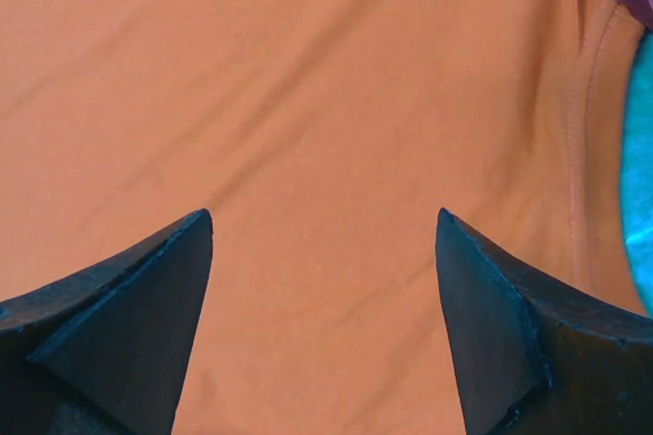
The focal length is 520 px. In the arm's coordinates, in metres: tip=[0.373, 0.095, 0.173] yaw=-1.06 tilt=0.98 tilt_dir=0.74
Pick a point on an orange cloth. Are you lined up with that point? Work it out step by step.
Orange cloth: at (324, 46)
Spot straight below the gripper: (423, 210)
Error right in the image ≈ -0.061 m
Error up in the image ≈ 0.102 m
Image right, in the arm's axes = (cos(yaw), sin(yaw)) = (cos(-1.06), sin(-1.06)) = (0.489, -0.872)
Image up, in the arm's axes = (-sin(yaw), cos(yaw)) = (0.872, 0.489)
Move = error right × image right + error up × image up = -0.061 × (0.489, -0.872) + 0.102 × (0.872, 0.489) = (0.059, 0.103) m
Target = tip + move = (0.373, 0.095) + (0.059, 0.103) = (0.432, 0.198) m
Length of the move = √(0.059² + 0.103²) = 0.119 m
Lined up (within 0.02 m)? 0.119 ≥ 0.02, so no
